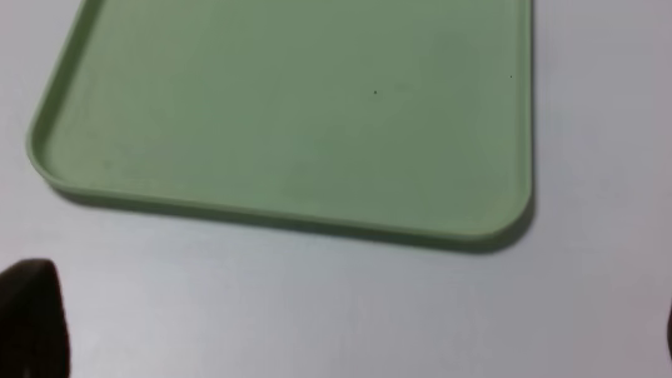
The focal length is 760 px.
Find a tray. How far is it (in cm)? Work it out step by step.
Position in the image: (298, 46)
Opposite edges: (73, 28), (529, 28)
Apparent size = 529 - 73 = 456 px
Actual size ≈ 27.5 cm
Distance from the camera = focal length · actual size / apparent size = 760 · 27.5 / 456 = 45.8 cm
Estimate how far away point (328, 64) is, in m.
0.449
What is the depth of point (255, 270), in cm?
37.9
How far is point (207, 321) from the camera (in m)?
0.365
